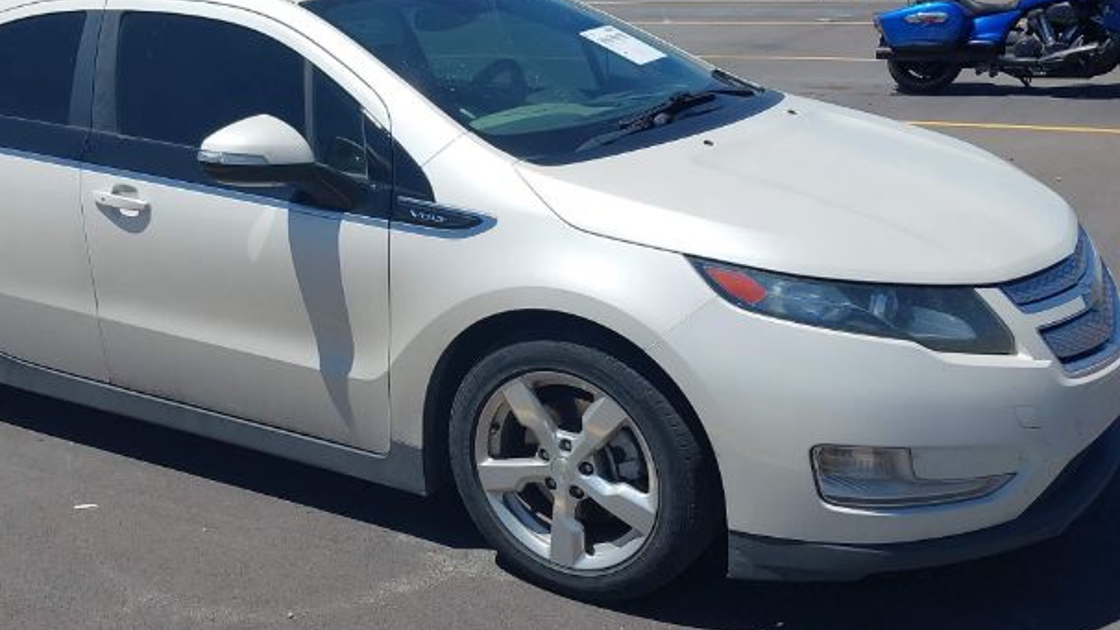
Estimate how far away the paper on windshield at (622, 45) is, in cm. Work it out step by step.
Edge pixels: (579, 34), (665, 57)
True span ≈ 30.5 cm
Apparent span = √((665 − 579)² + (57 − 34)²) = 89 px
Focal length ≈ 1390 px
Distance from the camera = focal length × true span / apparent span = 1390 × 30.5 / 89 = 476.3 cm
